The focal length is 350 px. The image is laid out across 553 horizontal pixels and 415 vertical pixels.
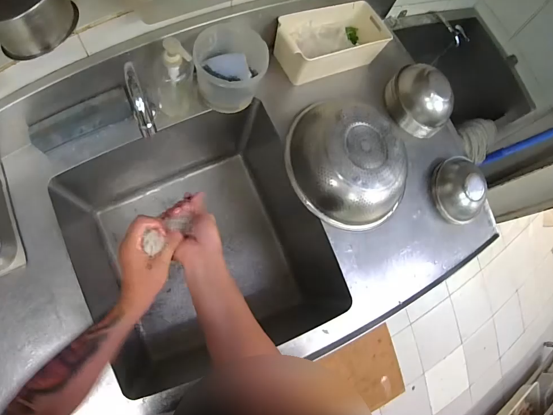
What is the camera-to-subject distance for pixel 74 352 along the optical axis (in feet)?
1.250

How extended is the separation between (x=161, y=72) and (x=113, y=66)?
0.315 ft

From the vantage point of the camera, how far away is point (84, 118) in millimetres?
616

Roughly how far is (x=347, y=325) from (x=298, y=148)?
0.366 m

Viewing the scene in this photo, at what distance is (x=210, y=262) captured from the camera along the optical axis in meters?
0.498

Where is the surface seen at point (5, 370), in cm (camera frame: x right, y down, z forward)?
(-53.0, 34.6, 49.9)

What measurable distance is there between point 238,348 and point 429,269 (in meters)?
0.500

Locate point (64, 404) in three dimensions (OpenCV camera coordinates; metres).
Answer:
(-0.261, 0.265, 0.344)

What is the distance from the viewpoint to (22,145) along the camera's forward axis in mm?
616

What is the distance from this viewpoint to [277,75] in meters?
0.764

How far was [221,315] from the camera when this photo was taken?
46.0 centimetres

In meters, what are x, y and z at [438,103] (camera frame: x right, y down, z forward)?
(0.385, -0.228, 0.717)

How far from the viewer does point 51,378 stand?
0.346 m

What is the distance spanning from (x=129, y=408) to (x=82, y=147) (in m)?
0.548

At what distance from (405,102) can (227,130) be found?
519 millimetres

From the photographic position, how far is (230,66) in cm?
64.5

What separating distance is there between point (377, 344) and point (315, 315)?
0.683 meters

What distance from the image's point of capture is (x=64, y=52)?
0.475 meters
